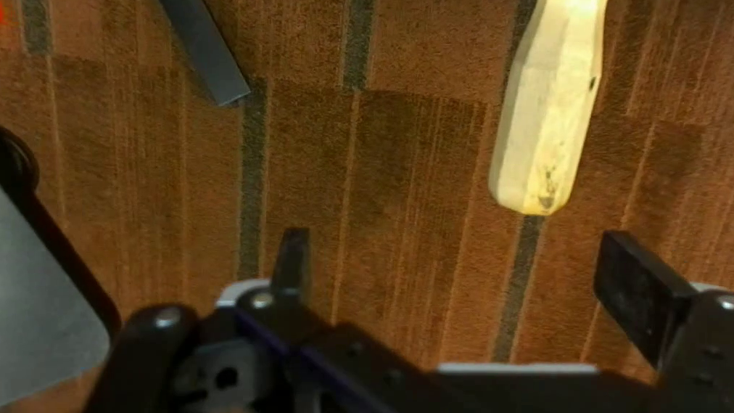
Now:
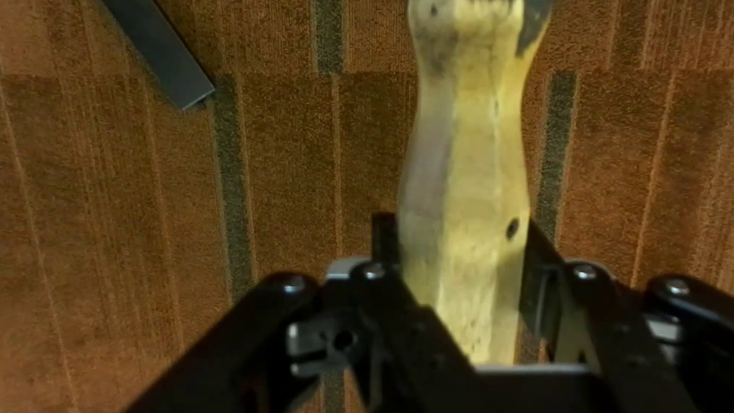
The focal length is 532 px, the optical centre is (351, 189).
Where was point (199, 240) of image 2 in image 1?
[214, 224]
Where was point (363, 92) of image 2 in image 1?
[380, 108]
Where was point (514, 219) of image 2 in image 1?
moved
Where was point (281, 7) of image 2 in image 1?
[317, 24]
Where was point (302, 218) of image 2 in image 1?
[310, 214]
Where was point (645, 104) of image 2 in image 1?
[627, 146]
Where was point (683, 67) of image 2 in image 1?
[662, 119]
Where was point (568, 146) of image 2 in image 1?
hidden
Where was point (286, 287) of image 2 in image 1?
on the gripper
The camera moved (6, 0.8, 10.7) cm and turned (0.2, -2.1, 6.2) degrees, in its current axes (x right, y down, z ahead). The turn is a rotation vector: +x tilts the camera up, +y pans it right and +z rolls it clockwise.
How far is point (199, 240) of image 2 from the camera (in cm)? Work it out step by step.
Match in image 1: (214, 224)
Lens distortion: small
Without the rotation = (214, 224) rotated by (-0.2, 2.1, -6.2) degrees = (239, 239)
Parallax in x = 239 - 199 = 40 px
Pixels from centre = 239 - 351 = -112 px
Depth = (focal length × move right - pixels from centre × move ahead) / parallax = (532 × 6 - (-112) × 10.7) / 40 = (3192 - (-1198.4)) / 40 = 4390.4 / 40 = 109.8 cm
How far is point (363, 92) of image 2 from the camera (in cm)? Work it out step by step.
Match in image 1: (380, 108)
Lens distortion: small
Without the rotation = (380, 108) rotated by (-0.2, 2.1, -6.2) degrees = (391, 106)
Parallax in x = 391 - 363 = 28 px
Pixels from centre = 391 - 351 = 40 px
Depth = (focal length × move right - pixels from centre × move ahead) / parallax = (532 × 6 - 40 × 10.7) / 28 = (3192 - 428) / 28 = 2764 / 28 = 98.7 cm
